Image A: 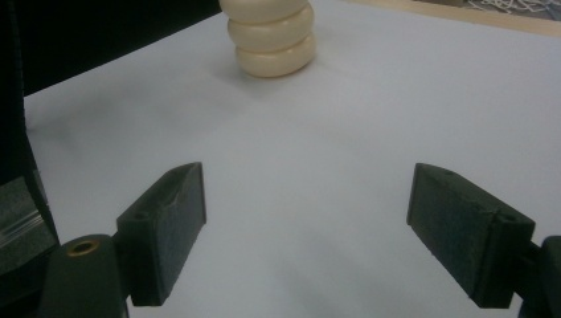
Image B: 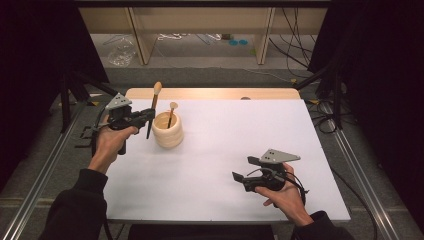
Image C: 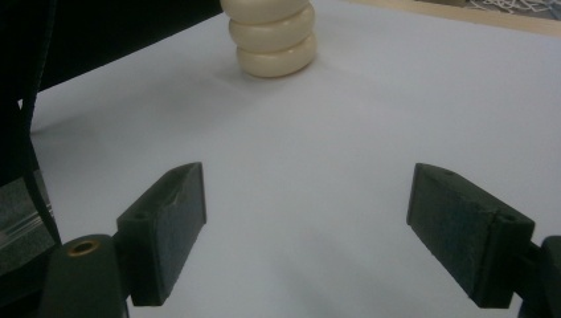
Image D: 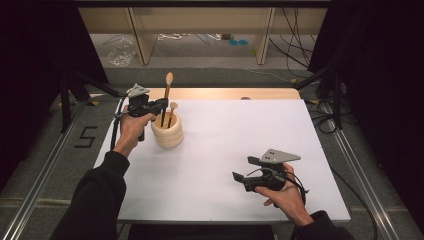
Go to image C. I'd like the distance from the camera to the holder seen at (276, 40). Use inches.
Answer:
Close to 12.3 inches.
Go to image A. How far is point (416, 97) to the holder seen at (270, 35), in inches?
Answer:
Looks like 6.4 inches.
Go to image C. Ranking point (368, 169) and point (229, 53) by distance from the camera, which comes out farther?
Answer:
Point (229, 53), I'd say.
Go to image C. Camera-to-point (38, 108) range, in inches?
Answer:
Roughly 15.2 inches from the viewpoint.
